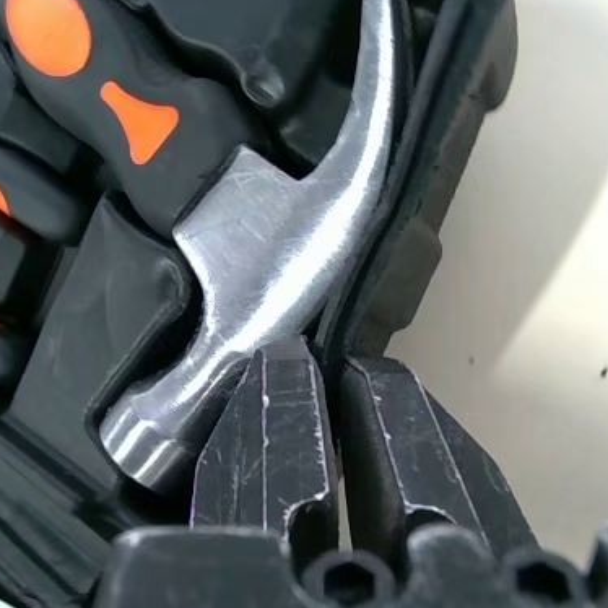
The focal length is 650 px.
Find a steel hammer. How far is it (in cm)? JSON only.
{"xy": [254, 267], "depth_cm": 11.1}
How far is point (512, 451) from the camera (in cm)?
11.9
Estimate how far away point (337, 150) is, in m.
0.106
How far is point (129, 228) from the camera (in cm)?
13.6
